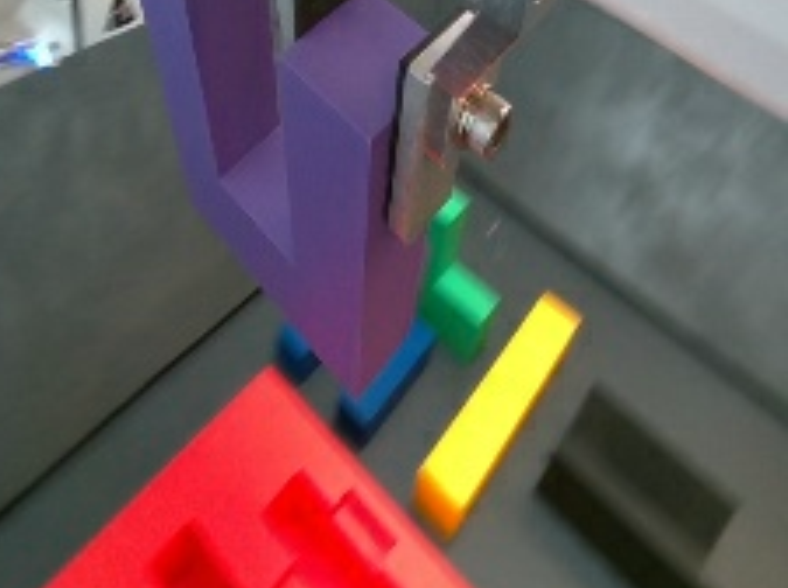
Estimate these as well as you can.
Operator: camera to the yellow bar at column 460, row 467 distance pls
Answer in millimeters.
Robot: Its depth is about 406 millimeters.
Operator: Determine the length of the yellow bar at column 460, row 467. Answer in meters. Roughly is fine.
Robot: That's around 0.20 meters.
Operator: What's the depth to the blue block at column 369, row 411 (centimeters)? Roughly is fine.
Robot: 44 centimeters, roughly.
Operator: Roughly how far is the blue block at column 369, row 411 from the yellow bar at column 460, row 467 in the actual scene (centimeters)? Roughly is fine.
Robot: It comes to 8 centimeters.
